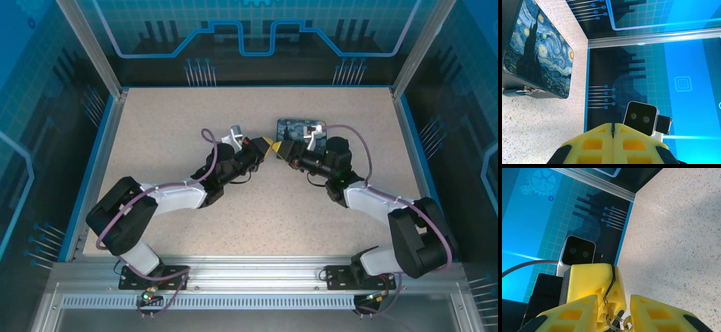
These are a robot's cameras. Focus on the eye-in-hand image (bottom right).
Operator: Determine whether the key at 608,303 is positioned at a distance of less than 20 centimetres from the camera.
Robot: yes
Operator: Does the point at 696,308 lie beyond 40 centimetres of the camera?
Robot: no
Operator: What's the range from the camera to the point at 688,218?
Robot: 32.5 centimetres
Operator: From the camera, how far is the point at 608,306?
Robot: 10.3 centimetres
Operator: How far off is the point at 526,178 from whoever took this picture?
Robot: 66.8 centimetres
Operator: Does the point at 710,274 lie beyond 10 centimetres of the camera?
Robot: yes
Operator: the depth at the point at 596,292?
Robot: 9.5 centimetres
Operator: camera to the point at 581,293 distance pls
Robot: 9.2 centimetres
